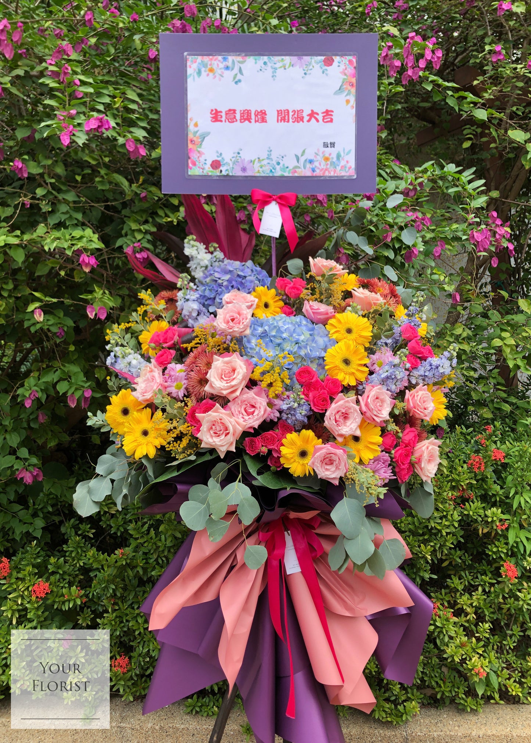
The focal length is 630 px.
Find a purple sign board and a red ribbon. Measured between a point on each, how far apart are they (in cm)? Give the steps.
Purple sign board: at (268, 112), depth ~ 119.3 cm
Red ribbon: at (309, 573), depth ~ 107.7 cm
Difference across the image ~ 83.7 cm
Depth difference = 119.3 - 107.7 = 11.6 cm
Distance = sqrt(difference across the image**2 + depth difference**2) = sqrt(83.7**2 + 11.6**2) = 84.5 cm
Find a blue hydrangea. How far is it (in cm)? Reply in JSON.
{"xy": [288, 342], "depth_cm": 103.0}
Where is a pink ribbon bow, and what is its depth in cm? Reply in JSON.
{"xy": [284, 212], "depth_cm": 124.1}
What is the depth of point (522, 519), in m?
1.86
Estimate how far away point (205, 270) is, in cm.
113.3
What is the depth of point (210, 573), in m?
1.08
